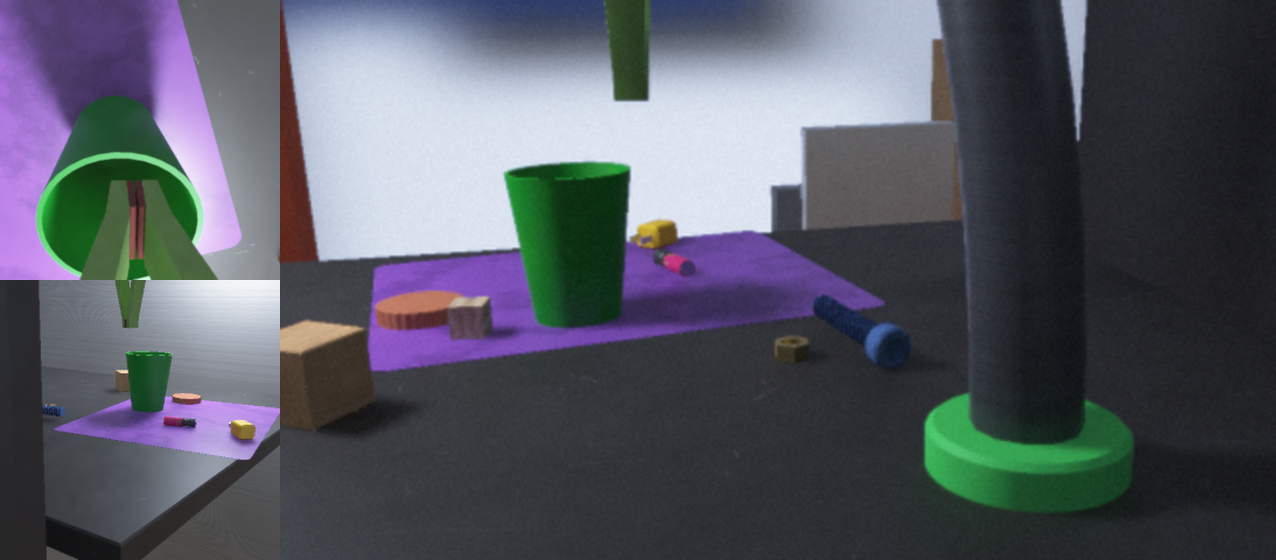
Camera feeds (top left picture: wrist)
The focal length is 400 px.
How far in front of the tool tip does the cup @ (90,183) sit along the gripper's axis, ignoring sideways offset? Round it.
~12 cm.
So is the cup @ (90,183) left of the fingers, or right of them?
Left.
